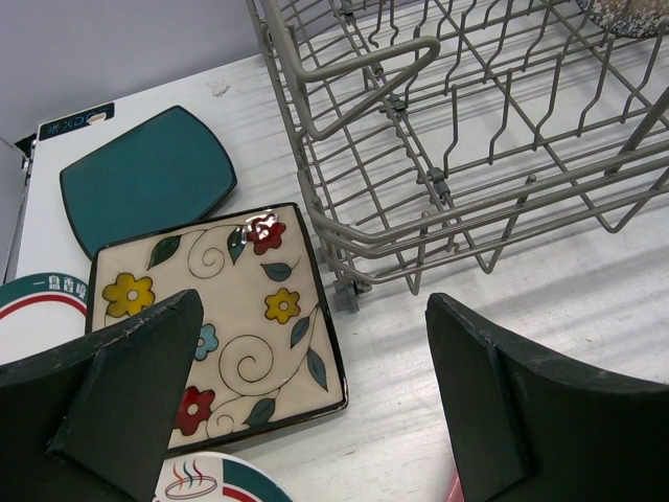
Operator: How far does the spot at <99, 421> sit from the floral square located at <225, 314>? Roughly is fine.
Robot: Around 11 inches, point to point.
Operator: Is the spot at <619, 268> nearer to the point the photo was taken from than the spot at <99, 421>? (Y/N)
Robot: N.
Operator: From where this photo was taken, how far away is the floral square located at <225, 314>? Roughly is fine.
Robot: I'd say 15 inches.
Operator: distance from camera to the spot at <332, 187>? Roughly is fine.
Robot: 17 inches.
